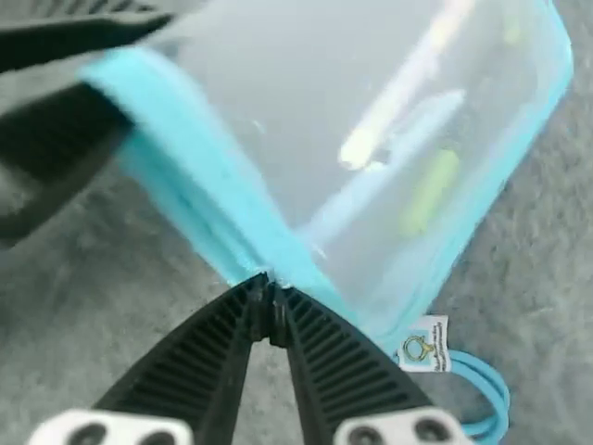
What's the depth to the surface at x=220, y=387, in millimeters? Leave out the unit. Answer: 87
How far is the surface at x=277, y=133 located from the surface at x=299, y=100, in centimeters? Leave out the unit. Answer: 1.7
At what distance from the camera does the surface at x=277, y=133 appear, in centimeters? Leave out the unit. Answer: 18.0
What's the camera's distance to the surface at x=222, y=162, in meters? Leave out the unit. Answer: 0.102
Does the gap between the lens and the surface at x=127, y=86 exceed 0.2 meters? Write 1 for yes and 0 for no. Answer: 0
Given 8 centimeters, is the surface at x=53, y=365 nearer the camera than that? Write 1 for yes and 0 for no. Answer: 0
